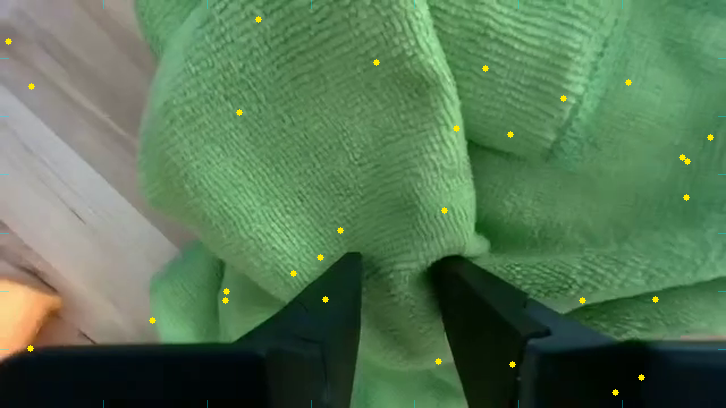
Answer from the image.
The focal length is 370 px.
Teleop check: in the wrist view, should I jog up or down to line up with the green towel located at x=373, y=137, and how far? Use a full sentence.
Aligning the fingers with the green towel located at x=373, y=137, as seen in the wrist camera, takes a vertical move of 3.9 cm up.

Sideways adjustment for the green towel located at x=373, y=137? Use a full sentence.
The left/right gap between the gripper fingers and the green towel located at x=373, y=137 measures 1.0 cm to the left.

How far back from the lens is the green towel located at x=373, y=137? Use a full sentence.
The estimated depth of the green towel located at x=373, y=137 from the camera is 9.4 cm.

